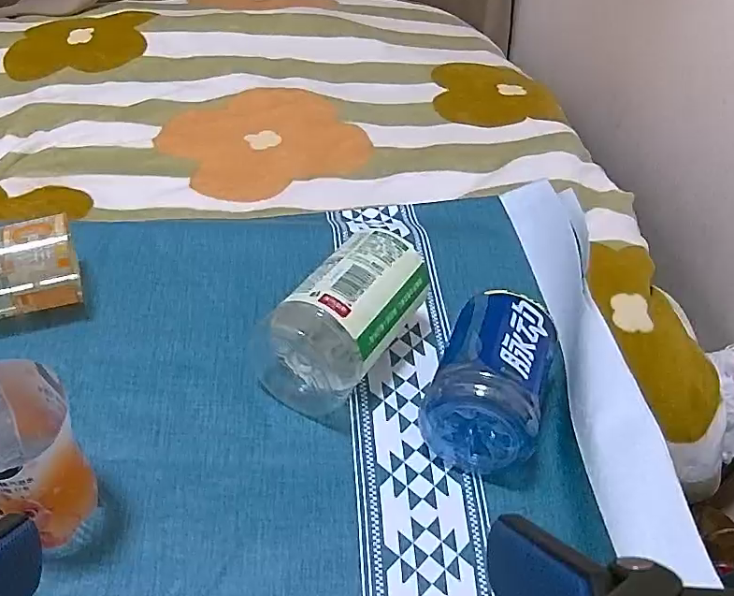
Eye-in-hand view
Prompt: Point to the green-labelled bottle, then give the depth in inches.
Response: (347, 324), 14.0 inches

